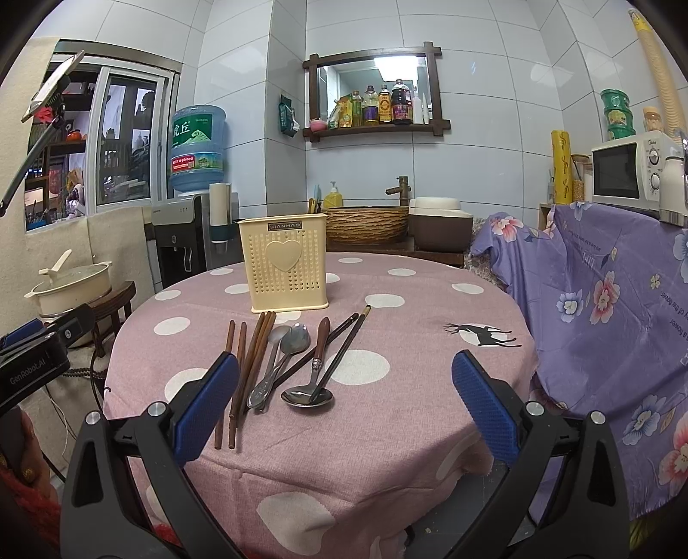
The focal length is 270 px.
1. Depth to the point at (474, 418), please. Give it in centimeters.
It's 8.2 centimeters away.
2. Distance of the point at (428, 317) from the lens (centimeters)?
39.5 centimeters, roughly.
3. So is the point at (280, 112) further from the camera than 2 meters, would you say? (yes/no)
No.
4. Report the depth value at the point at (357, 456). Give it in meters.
I'd estimate 0.164 meters.
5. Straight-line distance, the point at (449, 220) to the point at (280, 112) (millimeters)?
908 millimeters or so.
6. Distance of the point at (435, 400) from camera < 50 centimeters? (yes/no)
Yes.
